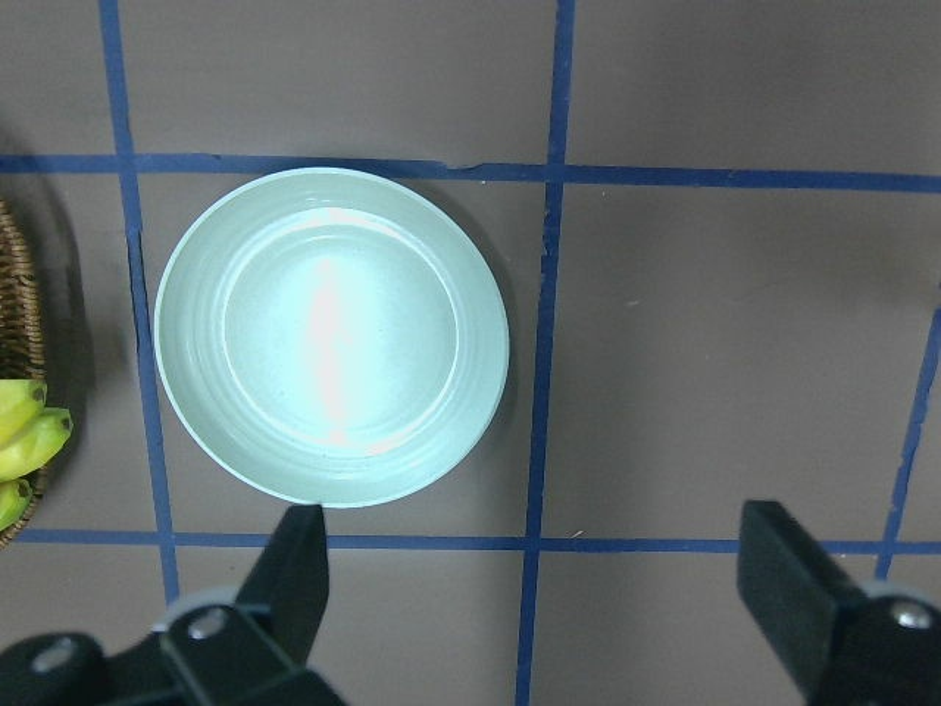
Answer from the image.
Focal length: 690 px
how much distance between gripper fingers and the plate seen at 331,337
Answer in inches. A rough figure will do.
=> 11in
